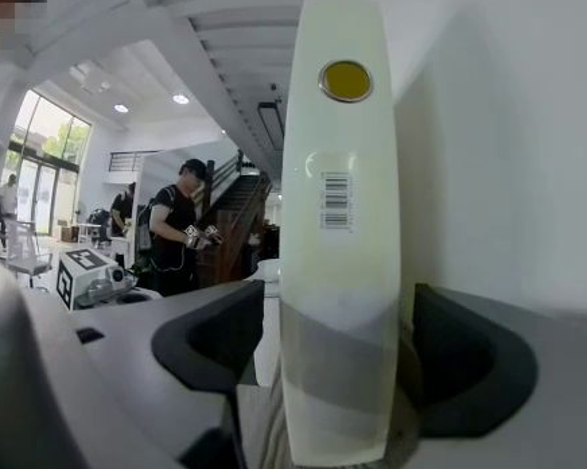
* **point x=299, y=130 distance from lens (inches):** 4
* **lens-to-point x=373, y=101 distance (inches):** 4
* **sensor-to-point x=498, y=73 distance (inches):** 2
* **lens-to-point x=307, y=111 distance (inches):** 4
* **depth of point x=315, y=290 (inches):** 4
